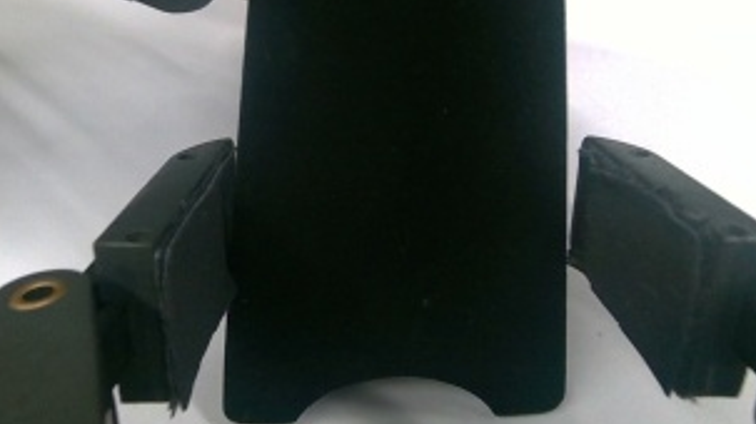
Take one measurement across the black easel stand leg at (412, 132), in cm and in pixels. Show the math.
Real size ≈ 5.3 cm
Endpoints: (240, 132), (565, 132)
Size in pixels = 565 - 240 = 325 px
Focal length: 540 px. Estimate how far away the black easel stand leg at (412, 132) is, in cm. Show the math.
Depth = focal length · real size / size in pixels = 540 · 5.3 / 325 = 8.8 cm
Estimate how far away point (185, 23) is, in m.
0.178
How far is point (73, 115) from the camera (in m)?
0.158
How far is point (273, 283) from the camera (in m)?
0.087
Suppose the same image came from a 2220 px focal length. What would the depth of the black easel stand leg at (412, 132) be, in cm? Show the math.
Depth = focal length · real size / size in pixels = 2220 · 5.3 / 325 = 36.2 cm
